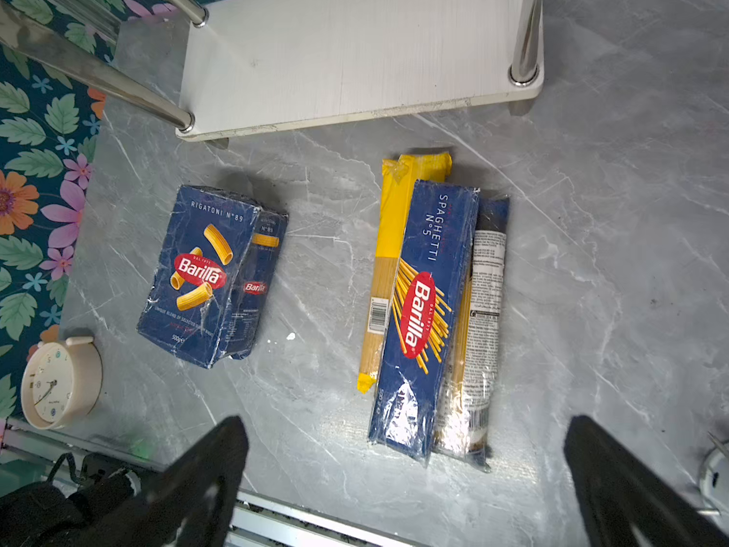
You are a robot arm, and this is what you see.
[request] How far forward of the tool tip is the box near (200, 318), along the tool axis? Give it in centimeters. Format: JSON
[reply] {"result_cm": 28.0}
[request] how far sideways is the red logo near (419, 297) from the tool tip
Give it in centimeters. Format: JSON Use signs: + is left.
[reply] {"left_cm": -2.0}
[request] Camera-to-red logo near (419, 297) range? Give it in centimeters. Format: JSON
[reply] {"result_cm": 33.7}
